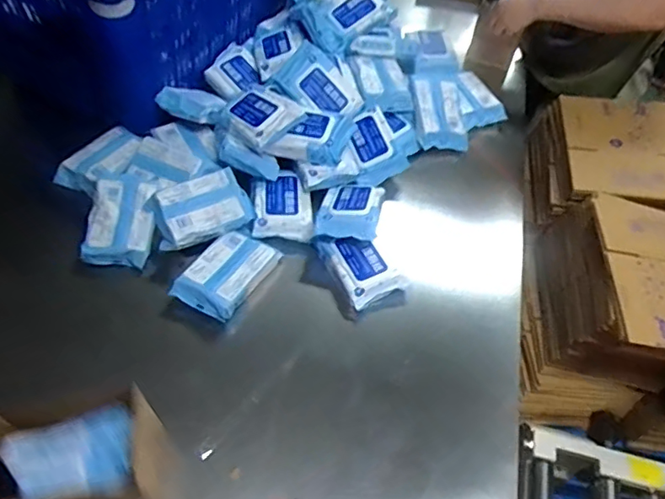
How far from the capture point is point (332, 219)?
3.101ft

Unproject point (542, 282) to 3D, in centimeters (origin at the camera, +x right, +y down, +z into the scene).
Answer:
(40.0, 6.3, 103.3)

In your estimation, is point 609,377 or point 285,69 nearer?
point 609,377

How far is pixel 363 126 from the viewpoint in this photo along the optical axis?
1067 mm

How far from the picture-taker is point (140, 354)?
40.96 inches

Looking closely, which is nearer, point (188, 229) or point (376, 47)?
point (188, 229)

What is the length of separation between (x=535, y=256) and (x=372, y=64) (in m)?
0.531

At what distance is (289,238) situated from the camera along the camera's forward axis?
38.40 inches

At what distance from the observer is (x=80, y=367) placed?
1.070 m

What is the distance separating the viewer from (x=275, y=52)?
114.6 centimetres

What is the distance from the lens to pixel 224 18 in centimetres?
110.0

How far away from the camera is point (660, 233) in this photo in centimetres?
88.1

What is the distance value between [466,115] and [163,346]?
765mm

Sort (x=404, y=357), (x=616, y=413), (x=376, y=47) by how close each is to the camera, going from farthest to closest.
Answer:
(x=376, y=47), (x=616, y=413), (x=404, y=357)

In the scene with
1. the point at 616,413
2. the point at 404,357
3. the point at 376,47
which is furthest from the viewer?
the point at 376,47

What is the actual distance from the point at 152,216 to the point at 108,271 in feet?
0.463

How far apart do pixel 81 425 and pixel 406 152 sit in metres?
0.755

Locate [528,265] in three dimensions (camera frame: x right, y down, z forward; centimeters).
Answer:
(39.2, 3.1, 107.9)

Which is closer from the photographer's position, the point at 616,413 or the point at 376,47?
the point at 616,413

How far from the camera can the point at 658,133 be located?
1.035 meters

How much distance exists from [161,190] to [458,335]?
57.0 centimetres

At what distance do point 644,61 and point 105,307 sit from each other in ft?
4.069

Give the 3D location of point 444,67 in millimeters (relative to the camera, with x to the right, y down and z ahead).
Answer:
(259, -422, 1253)
